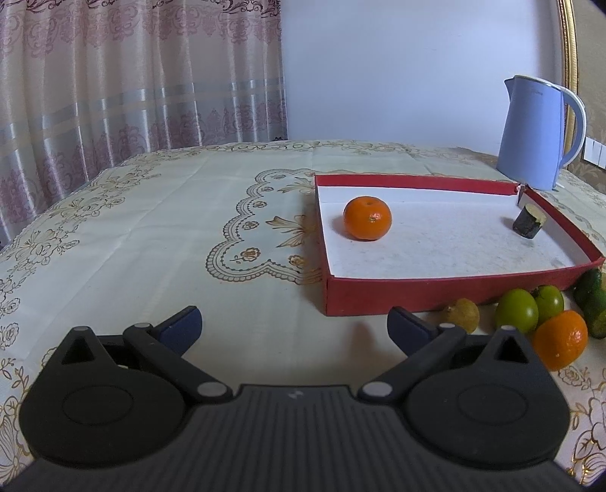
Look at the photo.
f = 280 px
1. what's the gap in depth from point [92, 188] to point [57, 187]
84 millimetres
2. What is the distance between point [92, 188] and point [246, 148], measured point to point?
333 millimetres
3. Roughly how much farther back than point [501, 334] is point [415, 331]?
28 millimetres
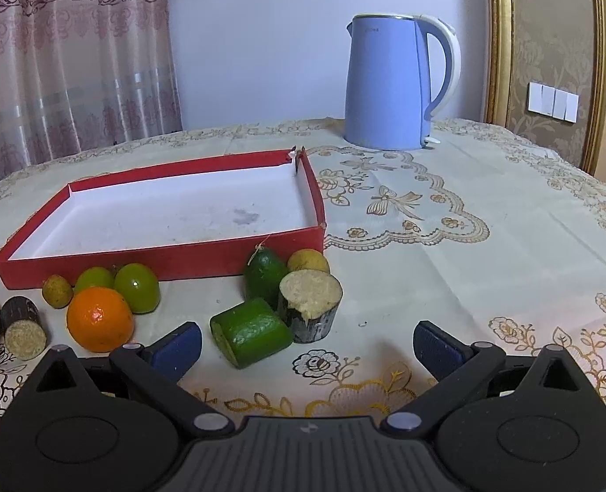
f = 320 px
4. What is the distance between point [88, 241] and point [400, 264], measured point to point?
299 millimetres
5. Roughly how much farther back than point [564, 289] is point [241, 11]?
785 millimetres
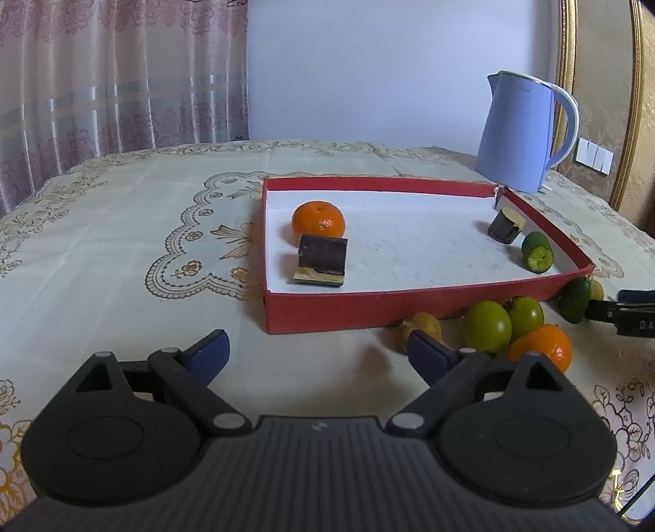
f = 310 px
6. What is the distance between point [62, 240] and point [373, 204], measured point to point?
364 millimetres
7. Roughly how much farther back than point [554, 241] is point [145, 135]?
519 millimetres
